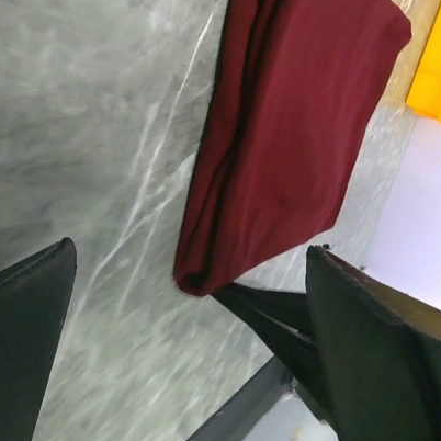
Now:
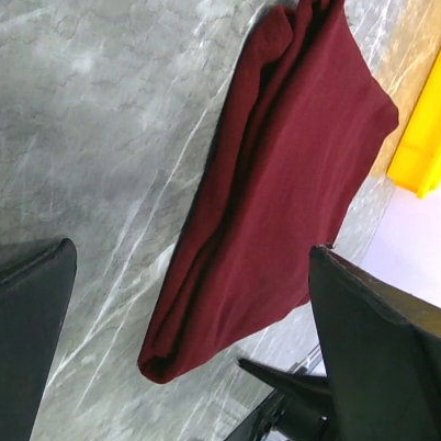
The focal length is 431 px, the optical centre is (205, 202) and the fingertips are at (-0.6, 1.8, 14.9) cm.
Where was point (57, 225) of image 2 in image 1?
[83, 121]
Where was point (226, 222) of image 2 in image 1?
[238, 140]
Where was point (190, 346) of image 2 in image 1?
[219, 263]
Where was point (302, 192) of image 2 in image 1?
[314, 105]
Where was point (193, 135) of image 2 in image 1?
[202, 40]
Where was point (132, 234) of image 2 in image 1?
[152, 139]
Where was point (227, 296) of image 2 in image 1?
[248, 214]
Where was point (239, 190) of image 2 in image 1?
[248, 106]
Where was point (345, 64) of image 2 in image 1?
out of view
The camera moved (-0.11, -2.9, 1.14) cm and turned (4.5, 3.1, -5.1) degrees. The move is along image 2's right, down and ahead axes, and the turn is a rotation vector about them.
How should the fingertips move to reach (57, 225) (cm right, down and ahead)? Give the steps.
In image 1: (83, 121)
Lens distortion: small
With the camera's turn undone = (83, 121) rotated by (-4.5, -3.1, 5.1) degrees = (65, 143)
Parallax in y = 143 - 225 = -82 px
Pixels from centre = 143 - 202 = -59 px
Depth = (focal length * move down - pixels from centre * move ahead) / parallax = (431 * (-2.9) - (-59) * 1.14) / (-82) = (-1249.9 - (-67.26)) / (-82) = -1182.64 / (-82) = 14.4 cm
Right of the camera = (x - centre x) * depth / focal length = (57 - 205) * 14.4 / 431 = -4.9 cm
Down from the camera = (y - centre y) * depth / focal length = (225 - 202) * 14.4 / 431 = 0.8 cm
From the fingertips = (right, down, depth) - fingertips = (-4.9, 0.8, 14.4) - (-0.6, 1.8, 14.9) = (-4.3, -1.0, -0.5) cm
Between the fingers? maybe
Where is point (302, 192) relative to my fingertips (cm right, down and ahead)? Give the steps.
In image 1: (314, 105)
Lens distortion: small
With the camera's turn undone = (314, 105) rotated by (-4.5, -3.1, 5.1) degrees = (295, 150)
Parallax in y = 150 - 192 = -42 px
Pixels from centre = 150 - 202 = -52 px
Depth = (focal length * move down - pixels from centre * move ahead) / parallax = (431 * (-2.9) - (-52) * 1.14) / (-42) = (-1249.9 - (-59.28)) / (-42) = -1190.62 / (-42) = 28.3 cm
Right of the camera = (x - centre x) * depth / focal length = (302 - 205) * 28.3 / 431 = 6.4 cm
Down from the camera = (y - centre y) * depth / focal length = (192 - 202) * 28.3 / 431 = -0.7 cm
From the fingertips = (right, down, depth) - fingertips = (6.4, -0.7, 28.3) - (-0.6, 1.8, 14.9) = (7.0, -2.5, 13.4) cm
Between the fingers? no
